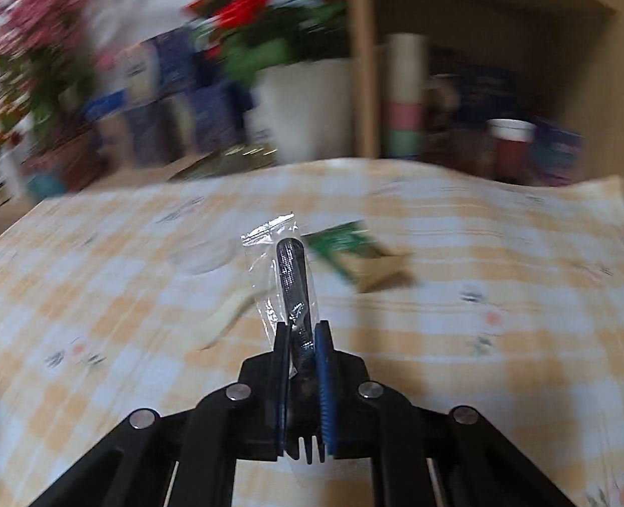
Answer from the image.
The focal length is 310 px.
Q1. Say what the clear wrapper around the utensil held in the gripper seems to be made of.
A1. thin clear plastic

Q2. What's the range from the camera to the spot at (66, 170) (meters)? Answer in a sentence.
A2. The range from the camera to the spot at (66, 170) is 0.597 metres.

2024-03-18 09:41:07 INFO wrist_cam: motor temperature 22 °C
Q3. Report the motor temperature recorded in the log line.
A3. 22 °C

Q4. The spot seen at (220, 319) is how far from the camera (meters)? Answer in a sentence.
A4. In this image, the depth of the spot seen at (220, 319) is roughly 0.218 metres.

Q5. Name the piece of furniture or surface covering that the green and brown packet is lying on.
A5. a checked tablecloth

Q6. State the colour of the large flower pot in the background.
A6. white

Q7. Distance to the spot at (408, 18) exceeds distance to the spot at (134, 265) by how much (meters)? Answer in a sentence.
A7. Subtracting the depth of the spot at (134, 265) from that of the spot at (408, 18) gives 0.242 metres.

